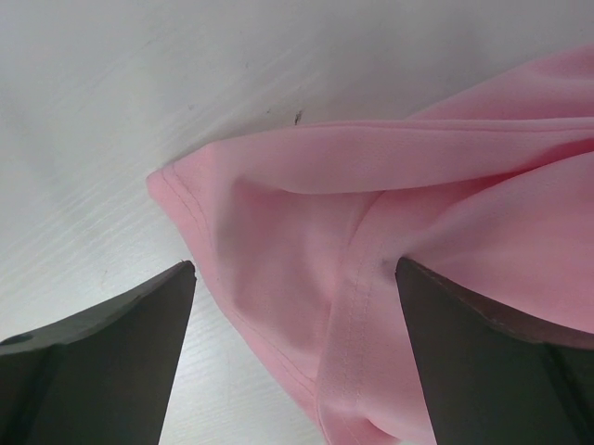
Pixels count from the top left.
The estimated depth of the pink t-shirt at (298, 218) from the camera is 154 millimetres.
